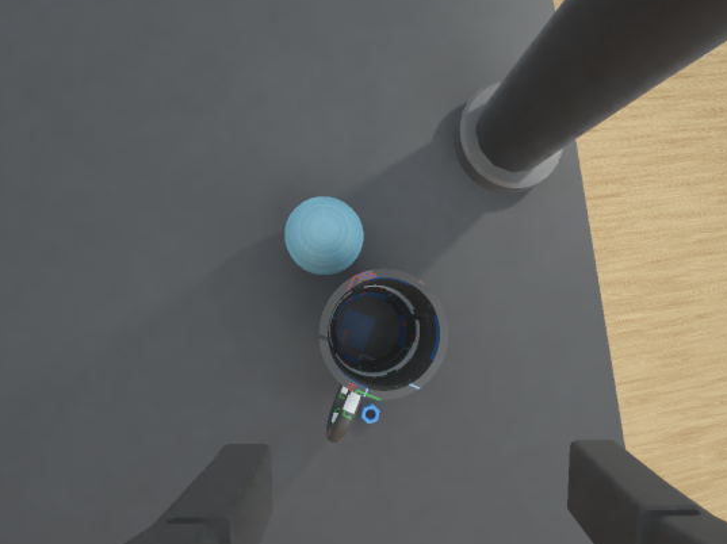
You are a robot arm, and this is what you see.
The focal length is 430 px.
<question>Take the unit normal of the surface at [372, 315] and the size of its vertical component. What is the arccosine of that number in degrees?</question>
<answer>0°</answer>
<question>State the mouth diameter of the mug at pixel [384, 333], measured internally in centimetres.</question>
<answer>6.5cm</answer>
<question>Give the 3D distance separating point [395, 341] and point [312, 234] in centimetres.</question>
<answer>11.3cm</answer>
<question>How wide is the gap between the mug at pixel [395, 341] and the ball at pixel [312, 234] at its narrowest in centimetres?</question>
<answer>1.4cm</answer>
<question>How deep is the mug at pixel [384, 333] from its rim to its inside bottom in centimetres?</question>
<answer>9.8cm</answer>
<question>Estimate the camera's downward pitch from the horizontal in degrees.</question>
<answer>82°</answer>
